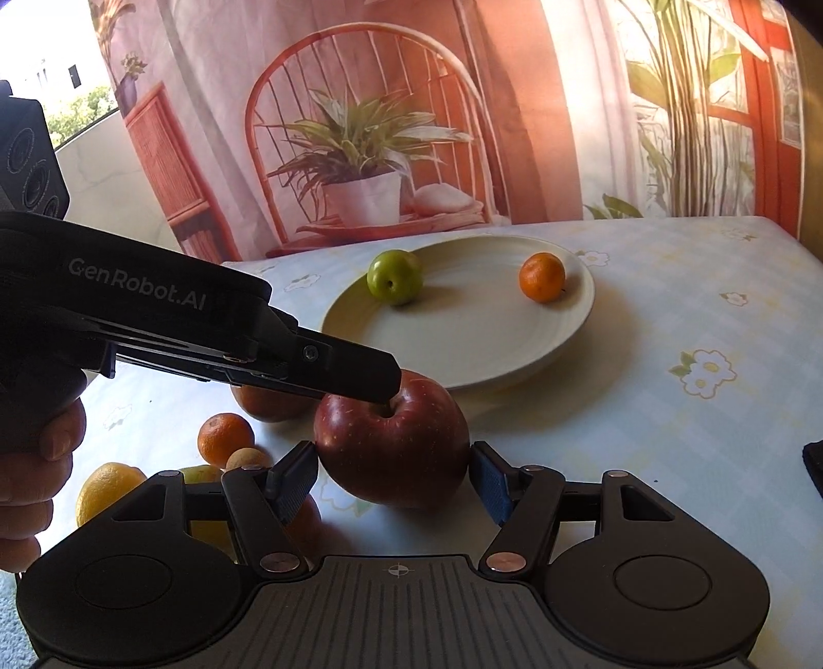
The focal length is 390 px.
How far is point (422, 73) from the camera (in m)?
0.408
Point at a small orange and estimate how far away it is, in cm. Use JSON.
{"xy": [541, 277], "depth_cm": 24.4}
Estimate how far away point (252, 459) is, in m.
0.174
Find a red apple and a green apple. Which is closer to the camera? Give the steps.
Red apple: at (401, 454), depth ~ 11.7 cm
Green apple: at (395, 273), depth ~ 29.1 cm
Compare the depths: 11.7 < 29.1
Closer to the camera: red apple
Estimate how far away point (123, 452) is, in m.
0.275
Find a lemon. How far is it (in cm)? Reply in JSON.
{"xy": [109, 481], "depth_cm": 17.0}
